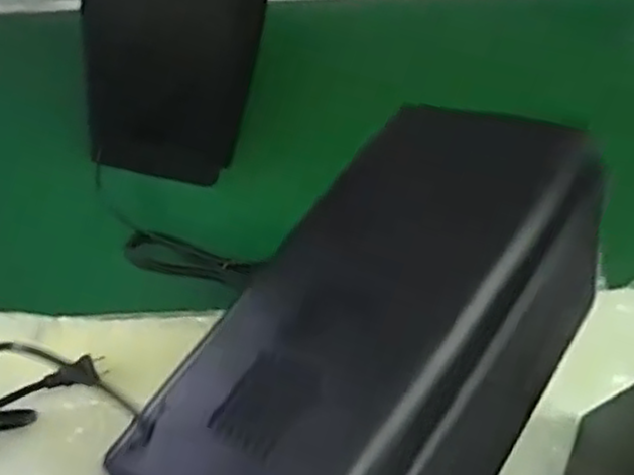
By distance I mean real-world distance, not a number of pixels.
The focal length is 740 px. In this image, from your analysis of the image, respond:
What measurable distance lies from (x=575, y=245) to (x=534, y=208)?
6.1 cm

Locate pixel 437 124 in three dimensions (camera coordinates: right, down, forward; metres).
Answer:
(0.067, -0.067, 0.490)

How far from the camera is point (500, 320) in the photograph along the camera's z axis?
45.4 centimetres

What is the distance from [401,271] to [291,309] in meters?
0.070

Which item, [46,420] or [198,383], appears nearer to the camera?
[198,383]

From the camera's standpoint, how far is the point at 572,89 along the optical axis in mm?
1281

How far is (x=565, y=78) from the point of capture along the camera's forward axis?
127.8 centimetres

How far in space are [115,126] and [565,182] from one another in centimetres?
35.6

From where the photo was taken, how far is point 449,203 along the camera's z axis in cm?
48.4

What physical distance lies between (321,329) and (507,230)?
125 mm

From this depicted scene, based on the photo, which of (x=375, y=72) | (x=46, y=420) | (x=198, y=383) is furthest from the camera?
(x=375, y=72)

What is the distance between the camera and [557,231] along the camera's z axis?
504mm

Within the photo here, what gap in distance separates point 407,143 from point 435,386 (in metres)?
0.160

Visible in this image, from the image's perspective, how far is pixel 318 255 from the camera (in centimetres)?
47.6

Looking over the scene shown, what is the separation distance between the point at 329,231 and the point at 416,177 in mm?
61

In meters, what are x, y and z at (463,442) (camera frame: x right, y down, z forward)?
(0.076, 0.115, 0.435)

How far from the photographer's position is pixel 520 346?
19.02 inches

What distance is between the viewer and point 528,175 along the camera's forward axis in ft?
1.587

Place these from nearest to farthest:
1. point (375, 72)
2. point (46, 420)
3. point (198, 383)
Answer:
point (198, 383) < point (46, 420) < point (375, 72)

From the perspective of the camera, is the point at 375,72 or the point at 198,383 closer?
the point at 198,383

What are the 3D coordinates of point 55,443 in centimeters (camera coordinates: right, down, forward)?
(-20.4, 16.4, 54.5)

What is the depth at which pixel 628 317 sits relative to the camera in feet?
2.381
